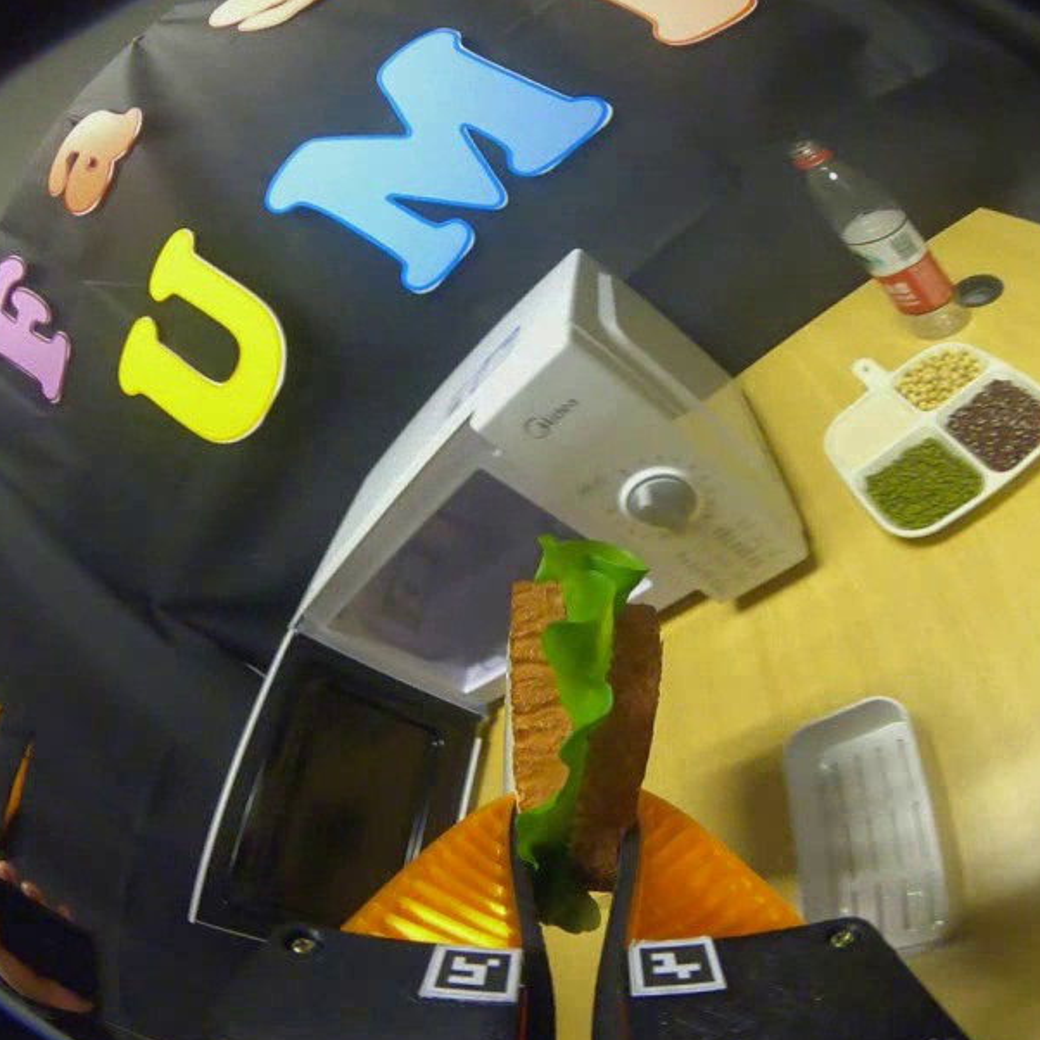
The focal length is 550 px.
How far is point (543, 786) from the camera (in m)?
0.108
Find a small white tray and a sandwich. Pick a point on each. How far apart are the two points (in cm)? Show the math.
Small white tray: at (873, 842), depth: about 22.6 cm
Sandwich: at (581, 631), depth: about 11.8 cm
Offset in the image plane: about 22.1 cm
Depth offset = 22.6 - 11.8 = 10.8 cm
Distance = sqrt(offset in the image plane^2 + depth offset^2) = sqrt(22.1^2 + 10.8^2) = 24.6 cm
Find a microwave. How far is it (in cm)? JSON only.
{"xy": [581, 436], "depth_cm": 29.9}
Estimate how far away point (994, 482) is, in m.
0.264
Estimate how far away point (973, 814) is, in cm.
19.3
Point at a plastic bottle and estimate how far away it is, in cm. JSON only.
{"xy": [864, 216], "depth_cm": 29.1}
